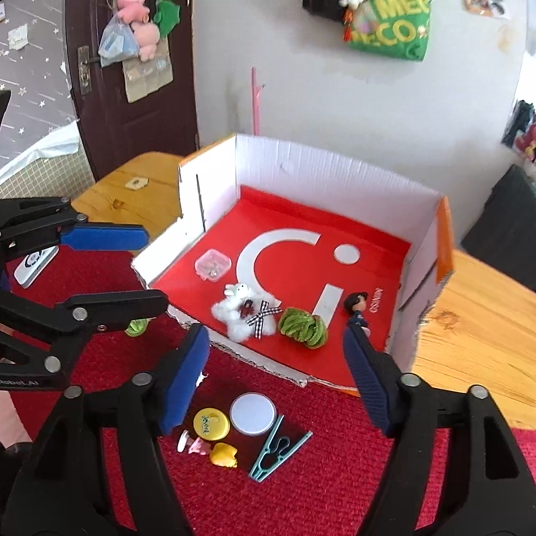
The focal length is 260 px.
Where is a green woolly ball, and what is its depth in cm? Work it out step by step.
Position in the image: (303, 328)
Edge pixels: (280, 318), (327, 337)
Apparent span = √((327 - 280)² + (337 - 318)²) = 51 px
True span ≈ 4.6 cm
Distance = focal length · true span / apparent span = 260 · 4.6 / 51 = 23.5 cm
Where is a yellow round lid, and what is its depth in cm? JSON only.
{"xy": [211, 424], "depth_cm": 17.3}
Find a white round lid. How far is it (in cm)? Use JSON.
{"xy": [252, 413], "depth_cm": 18.2}
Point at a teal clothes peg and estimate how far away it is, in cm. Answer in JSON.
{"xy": [278, 450], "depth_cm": 16.1}
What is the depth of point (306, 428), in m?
0.183
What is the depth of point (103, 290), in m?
0.265
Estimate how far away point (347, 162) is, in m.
0.276
